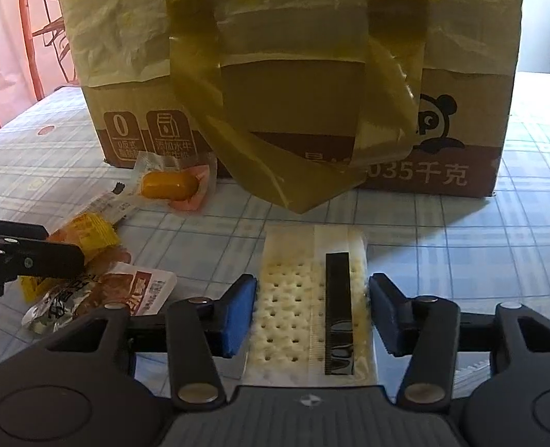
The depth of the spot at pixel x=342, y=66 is 6.9 inches.
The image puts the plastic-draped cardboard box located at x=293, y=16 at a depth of 6.6 inches.
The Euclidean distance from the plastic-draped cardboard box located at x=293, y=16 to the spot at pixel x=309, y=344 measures 5.8 inches.
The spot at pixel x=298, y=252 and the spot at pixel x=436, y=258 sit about 3.0 inches from each other.
